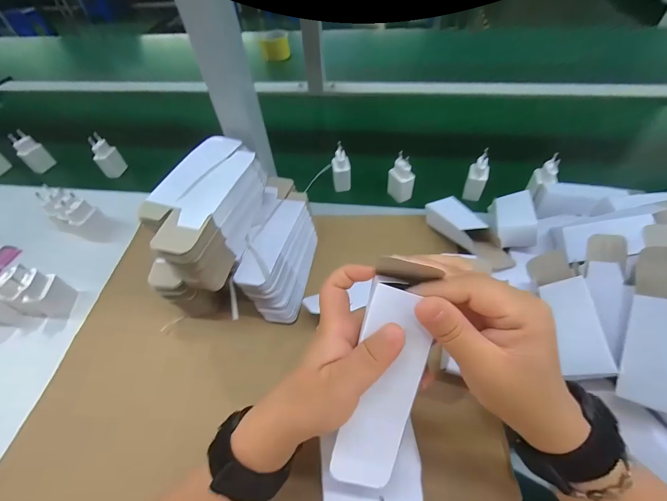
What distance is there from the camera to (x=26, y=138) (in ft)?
2.030

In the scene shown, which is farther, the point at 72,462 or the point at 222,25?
the point at 72,462

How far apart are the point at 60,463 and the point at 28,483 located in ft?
0.120

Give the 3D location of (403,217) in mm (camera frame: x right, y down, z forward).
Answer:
(109, -51, 485)

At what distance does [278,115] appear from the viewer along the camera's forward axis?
80.6 cm

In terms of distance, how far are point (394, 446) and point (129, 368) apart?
45.0 centimetres

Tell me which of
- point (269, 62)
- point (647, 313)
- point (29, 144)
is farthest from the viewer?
point (269, 62)

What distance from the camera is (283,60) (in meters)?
0.937

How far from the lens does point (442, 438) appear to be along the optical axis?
0.285 m

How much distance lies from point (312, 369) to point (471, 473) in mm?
195

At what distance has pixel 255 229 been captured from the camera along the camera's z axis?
1.258 feet

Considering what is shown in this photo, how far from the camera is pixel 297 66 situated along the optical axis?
95.0 centimetres

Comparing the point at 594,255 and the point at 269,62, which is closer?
the point at 594,255

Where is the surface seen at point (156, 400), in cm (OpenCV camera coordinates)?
(-29.7, 25.1, 52.4)

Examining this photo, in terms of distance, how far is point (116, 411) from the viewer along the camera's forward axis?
0.455 m

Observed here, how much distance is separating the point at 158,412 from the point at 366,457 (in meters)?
0.468

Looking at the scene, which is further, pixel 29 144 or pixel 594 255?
pixel 29 144

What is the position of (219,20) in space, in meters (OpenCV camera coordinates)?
(-0.118, -0.237, 0.321)

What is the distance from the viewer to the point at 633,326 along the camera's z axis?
10.47 inches

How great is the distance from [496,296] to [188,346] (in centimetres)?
57.8

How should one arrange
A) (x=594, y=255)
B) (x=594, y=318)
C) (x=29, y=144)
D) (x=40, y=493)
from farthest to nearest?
(x=29, y=144), (x=40, y=493), (x=594, y=255), (x=594, y=318)

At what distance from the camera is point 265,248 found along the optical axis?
0.362m

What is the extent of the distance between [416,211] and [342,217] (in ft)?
0.372
